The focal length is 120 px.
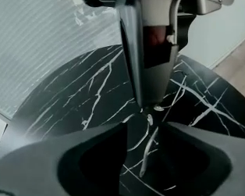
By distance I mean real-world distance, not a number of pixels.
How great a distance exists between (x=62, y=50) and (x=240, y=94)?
0.629 meters

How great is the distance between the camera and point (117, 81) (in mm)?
248

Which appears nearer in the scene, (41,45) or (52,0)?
(52,0)

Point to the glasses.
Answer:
(147,122)

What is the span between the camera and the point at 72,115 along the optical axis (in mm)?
266

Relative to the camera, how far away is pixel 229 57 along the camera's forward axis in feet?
2.905

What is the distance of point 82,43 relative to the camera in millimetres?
506

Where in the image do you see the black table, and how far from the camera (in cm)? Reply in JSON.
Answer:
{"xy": [75, 89], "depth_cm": 31.9}

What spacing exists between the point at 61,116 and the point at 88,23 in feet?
1.317

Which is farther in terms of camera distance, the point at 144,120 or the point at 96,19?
the point at 96,19

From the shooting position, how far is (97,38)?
0.507 meters

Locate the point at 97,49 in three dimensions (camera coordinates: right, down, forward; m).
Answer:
(-0.097, -0.172, 0.405)

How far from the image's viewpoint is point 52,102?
0.346m

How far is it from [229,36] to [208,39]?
346mm

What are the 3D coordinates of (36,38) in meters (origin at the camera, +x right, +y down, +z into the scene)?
(-0.395, -0.234, 0.432)

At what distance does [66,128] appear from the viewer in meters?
0.253

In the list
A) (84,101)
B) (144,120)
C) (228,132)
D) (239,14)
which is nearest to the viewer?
(228,132)

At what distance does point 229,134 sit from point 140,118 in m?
0.119

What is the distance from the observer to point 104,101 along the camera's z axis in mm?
238
